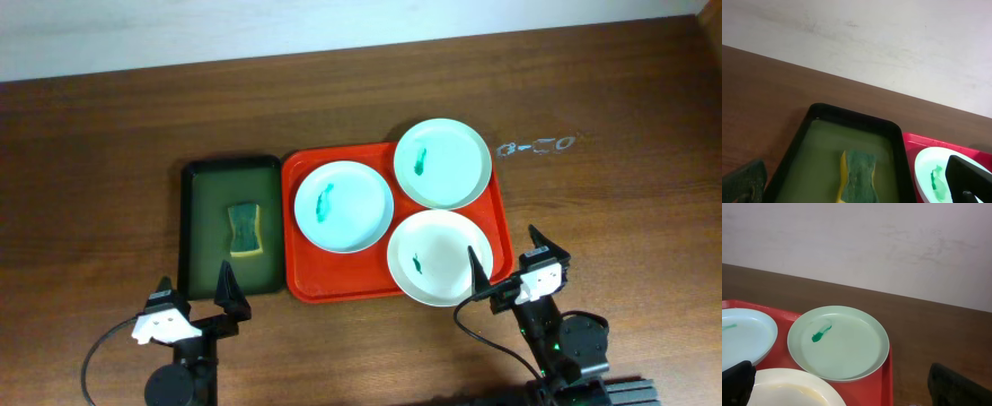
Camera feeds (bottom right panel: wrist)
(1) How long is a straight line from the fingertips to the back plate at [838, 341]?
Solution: roughly 26.5 centimetres
